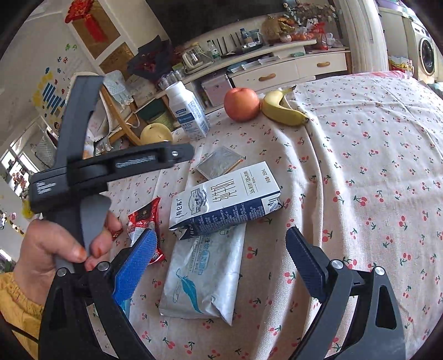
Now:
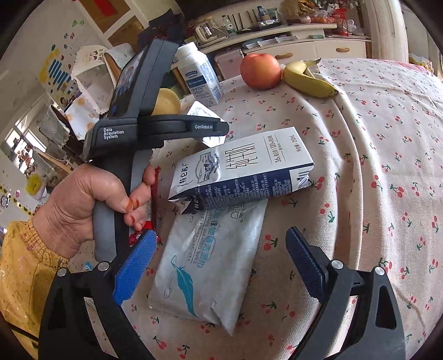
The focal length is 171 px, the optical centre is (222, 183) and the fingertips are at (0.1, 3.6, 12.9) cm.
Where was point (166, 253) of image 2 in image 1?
[171, 268]
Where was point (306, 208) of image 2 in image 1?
[277, 224]
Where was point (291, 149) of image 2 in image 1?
[262, 181]
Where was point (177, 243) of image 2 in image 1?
[180, 259]
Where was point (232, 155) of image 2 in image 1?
[216, 190]
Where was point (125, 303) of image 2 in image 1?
[135, 312]
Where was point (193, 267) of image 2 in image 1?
[194, 275]
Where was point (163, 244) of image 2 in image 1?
[167, 261]
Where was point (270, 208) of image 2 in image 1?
[249, 226]
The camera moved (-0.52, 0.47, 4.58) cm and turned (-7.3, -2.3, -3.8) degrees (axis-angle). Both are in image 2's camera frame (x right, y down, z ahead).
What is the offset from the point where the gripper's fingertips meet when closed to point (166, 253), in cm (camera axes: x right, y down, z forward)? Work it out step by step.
In image 1: (171, 268)
Lens distortion: too large to triangulate
Depth by eye ~ 15.2 cm
Right of the camera ~ -5.5 cm
Down from the camera ~ 6.9 cm
Offset = (right, down, depth) - fingertips = (-5.5, 6.9, 15.2) - (0.1, 3.6, 12.9) = (-5.6, 3.3, 2.3) cm
Is that point where the fingertips would close? no
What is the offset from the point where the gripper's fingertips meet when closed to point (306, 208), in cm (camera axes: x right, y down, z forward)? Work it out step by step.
In image 1: (277, 224)
Lens distortion: too large to triangulate
Depth by eye ~ 12.8 cm
Right of the camera ~ 6.9 cm
Down from the camera ~ 2.1 cm
Offset = (right, down, depth) - fingertips = (6.9, 2.1, 12.8) - (0.1, 3.6, 12.9) = (6.8, -1.5, -0.1) cm
Is that point where the fingertips would close? no
